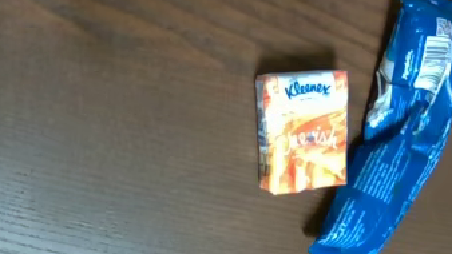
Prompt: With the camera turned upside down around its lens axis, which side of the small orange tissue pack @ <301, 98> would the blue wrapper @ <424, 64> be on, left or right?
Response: left

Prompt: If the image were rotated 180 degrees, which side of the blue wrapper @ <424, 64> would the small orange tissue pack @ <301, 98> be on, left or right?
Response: right

